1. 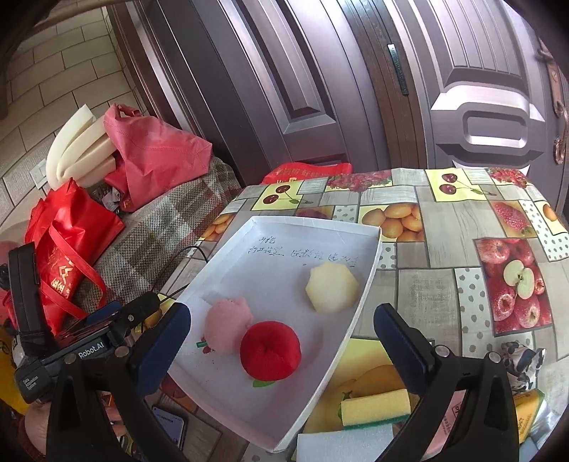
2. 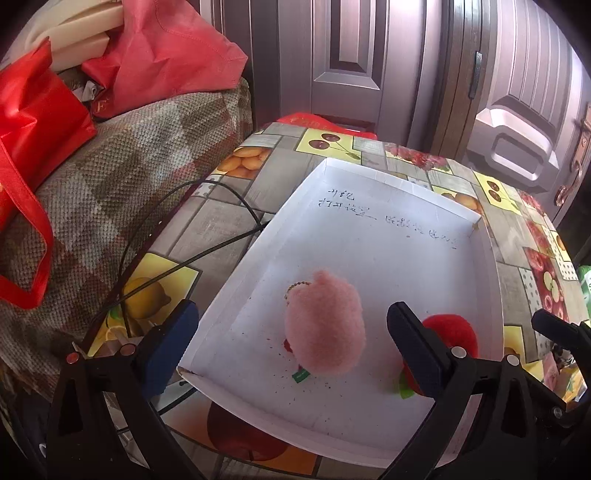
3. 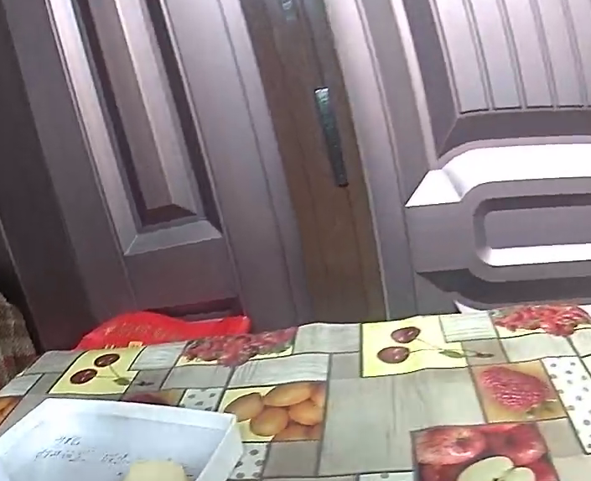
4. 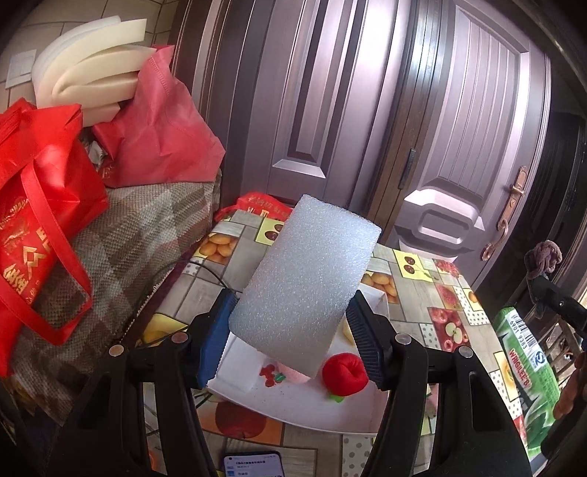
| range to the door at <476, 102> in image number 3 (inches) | 32.1 |
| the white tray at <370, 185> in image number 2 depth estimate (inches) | 11.8 |
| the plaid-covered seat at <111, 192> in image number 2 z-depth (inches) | 10.0 |
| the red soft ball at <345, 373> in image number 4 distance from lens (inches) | 10.8 |
